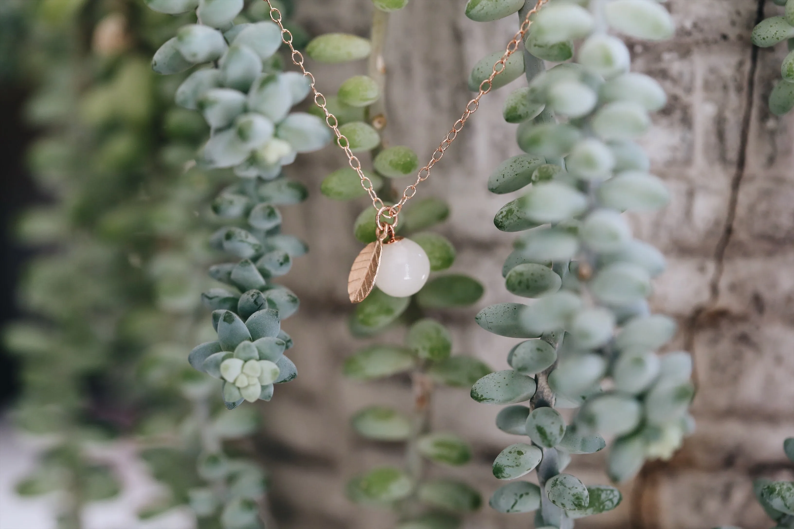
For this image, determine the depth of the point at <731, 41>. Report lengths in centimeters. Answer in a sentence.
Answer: That's 17.4 centimeters.
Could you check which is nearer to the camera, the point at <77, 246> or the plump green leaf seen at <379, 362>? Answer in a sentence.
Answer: It looks like the plump green leaf seen at <379, 362> is nearer.
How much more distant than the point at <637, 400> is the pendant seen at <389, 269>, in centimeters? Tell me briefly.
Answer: Just about 3.7 centimeters.
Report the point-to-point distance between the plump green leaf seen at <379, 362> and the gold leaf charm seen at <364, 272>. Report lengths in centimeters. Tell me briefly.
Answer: About 2.4 centimeters apart.
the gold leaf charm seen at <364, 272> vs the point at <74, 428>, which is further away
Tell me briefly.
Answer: Farther: the point at <74, 428>
